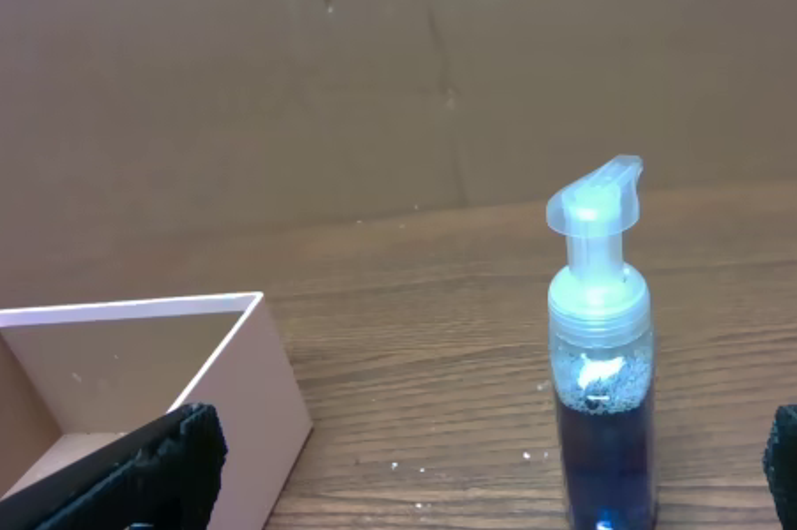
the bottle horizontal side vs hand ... right
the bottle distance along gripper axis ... 11.2 centimeters
